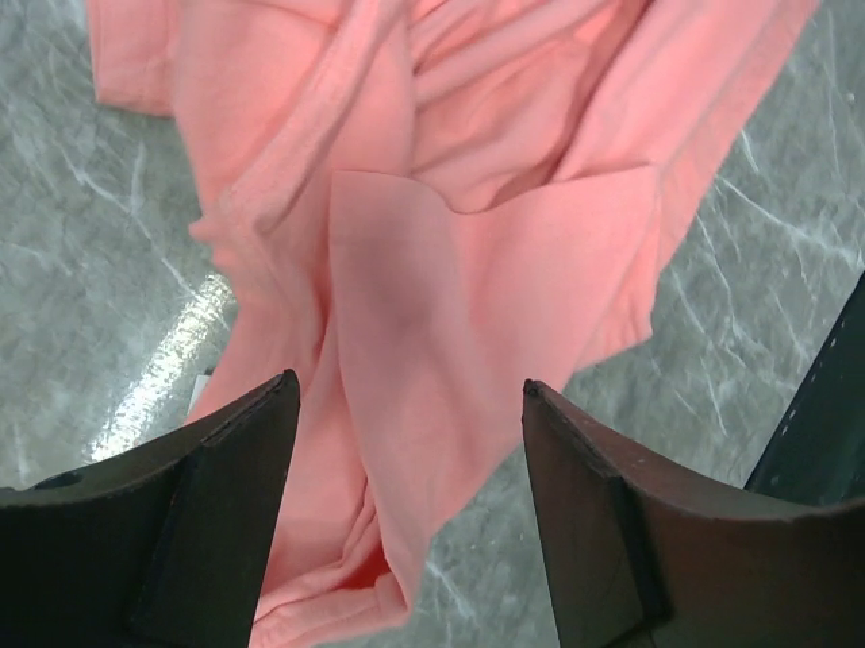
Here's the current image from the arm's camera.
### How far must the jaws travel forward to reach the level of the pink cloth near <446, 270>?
Approximately 8.8 centimetres.

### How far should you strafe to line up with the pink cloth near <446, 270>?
Just about 1.2 centimetres right.

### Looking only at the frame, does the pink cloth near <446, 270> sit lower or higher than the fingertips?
In the frame, the pink cloth near <446, 270> appears higher than the fingertips.

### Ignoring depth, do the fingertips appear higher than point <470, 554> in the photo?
Yes.

